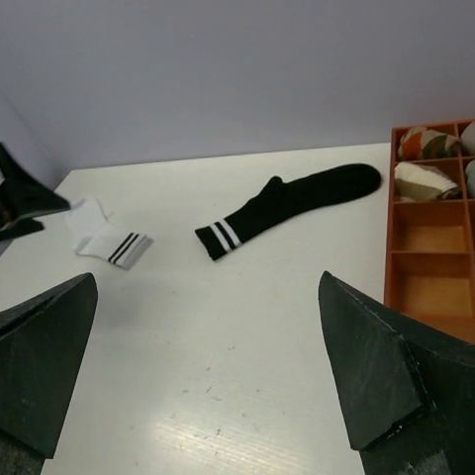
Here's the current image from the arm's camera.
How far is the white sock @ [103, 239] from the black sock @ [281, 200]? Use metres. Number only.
0.351

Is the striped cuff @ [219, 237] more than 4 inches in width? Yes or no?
no

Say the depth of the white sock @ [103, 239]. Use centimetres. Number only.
75.4

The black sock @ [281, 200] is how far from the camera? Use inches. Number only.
25.6

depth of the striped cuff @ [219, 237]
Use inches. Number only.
25.3

